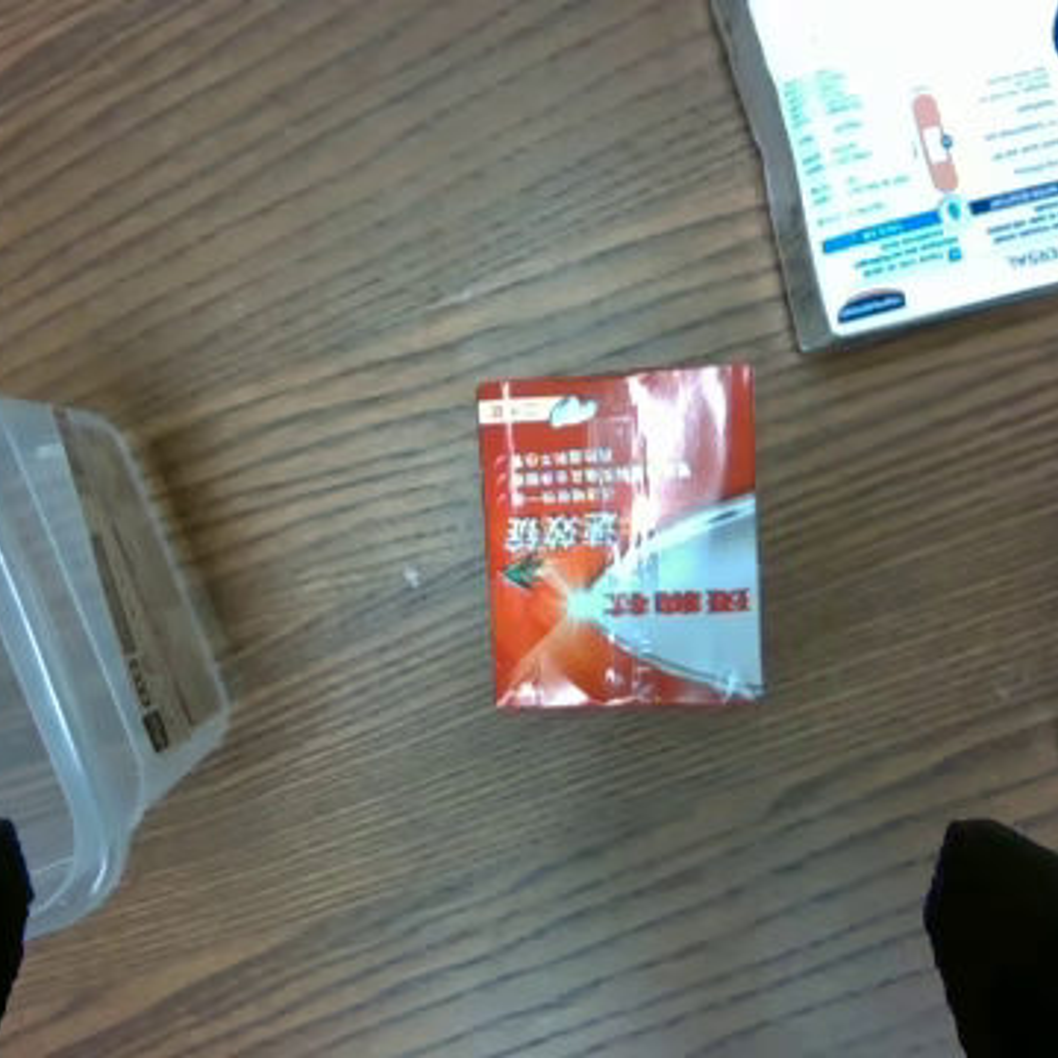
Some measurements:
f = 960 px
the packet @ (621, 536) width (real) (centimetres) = 6.9
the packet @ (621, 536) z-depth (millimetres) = 245
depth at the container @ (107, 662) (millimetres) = 220
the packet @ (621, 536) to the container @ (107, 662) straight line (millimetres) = 129
